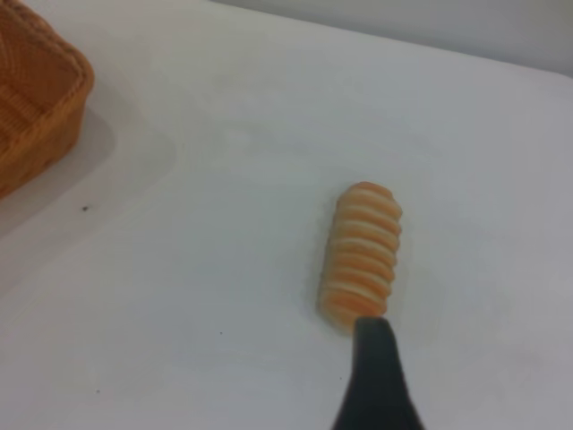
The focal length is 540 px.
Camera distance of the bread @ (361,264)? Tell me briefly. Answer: I'd say 454 millimeters.
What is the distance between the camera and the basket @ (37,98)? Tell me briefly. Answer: Its depth is about 531 millimeters.
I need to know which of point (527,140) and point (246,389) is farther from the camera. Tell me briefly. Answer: Point (527,140).
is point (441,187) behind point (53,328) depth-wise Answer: Yes.
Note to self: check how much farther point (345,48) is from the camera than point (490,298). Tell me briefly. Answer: Around 161 millimeters, I think.
